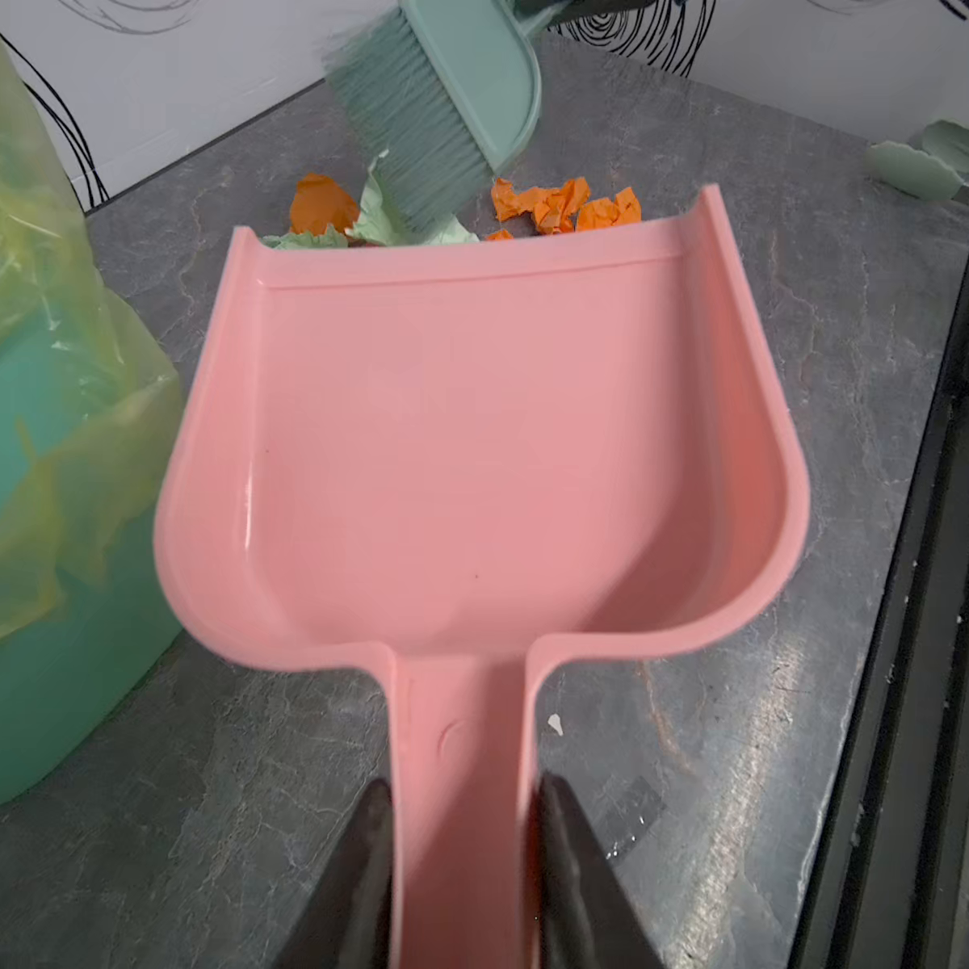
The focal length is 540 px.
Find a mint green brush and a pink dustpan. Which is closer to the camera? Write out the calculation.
Mint green brush: at (435, 78), depth ≈ 33.3 cm
Pink dustpan: at (484, 482), depth ≈ 14.2 cm
Compare the depths: 14.2 < 33.3
Closer: pink dustpan
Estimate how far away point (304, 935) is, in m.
0.058
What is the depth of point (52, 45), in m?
0.471
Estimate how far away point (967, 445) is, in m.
0.406
